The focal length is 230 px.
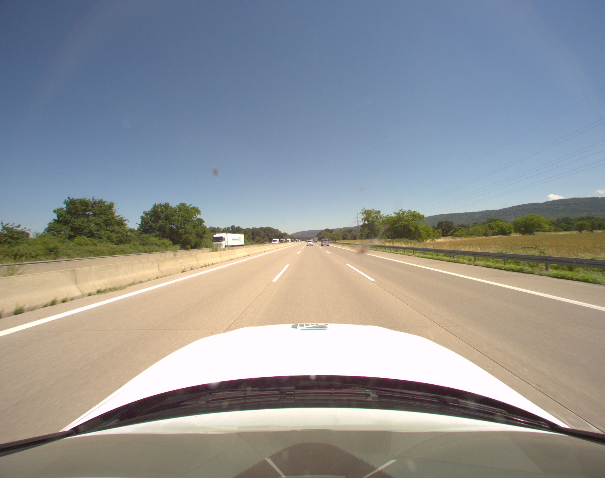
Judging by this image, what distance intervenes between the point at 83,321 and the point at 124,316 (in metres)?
0.64

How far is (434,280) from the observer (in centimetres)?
807

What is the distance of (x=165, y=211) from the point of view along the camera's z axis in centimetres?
5538

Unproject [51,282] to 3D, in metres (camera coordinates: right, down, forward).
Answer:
(-6.64, 1.14, 5.88)

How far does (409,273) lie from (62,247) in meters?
42.3

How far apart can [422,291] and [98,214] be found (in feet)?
171

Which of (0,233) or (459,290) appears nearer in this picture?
(459,290)

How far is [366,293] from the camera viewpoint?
6.28m

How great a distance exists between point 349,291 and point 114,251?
44.1m

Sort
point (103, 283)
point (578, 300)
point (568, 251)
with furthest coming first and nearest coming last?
point (568, 251)
point (103, 283)
point (578, 300)

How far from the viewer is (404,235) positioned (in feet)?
175

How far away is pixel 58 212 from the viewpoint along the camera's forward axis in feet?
118

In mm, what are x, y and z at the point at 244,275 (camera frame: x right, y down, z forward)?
(-2797, 1667, 10203)

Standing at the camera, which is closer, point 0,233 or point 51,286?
point 51,286

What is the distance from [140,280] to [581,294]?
545 inches

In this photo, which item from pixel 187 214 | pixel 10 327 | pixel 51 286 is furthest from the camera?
pixel 187 214

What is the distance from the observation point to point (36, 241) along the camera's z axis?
96.8 ft

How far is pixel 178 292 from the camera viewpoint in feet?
22.8

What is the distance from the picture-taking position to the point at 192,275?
1025cm

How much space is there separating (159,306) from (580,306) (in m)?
9.42

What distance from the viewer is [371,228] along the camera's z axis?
7367 centimetres

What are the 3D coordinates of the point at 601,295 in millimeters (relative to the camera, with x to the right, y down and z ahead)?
(7591, 1457, 5826)

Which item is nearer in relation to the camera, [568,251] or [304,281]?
[304,281]
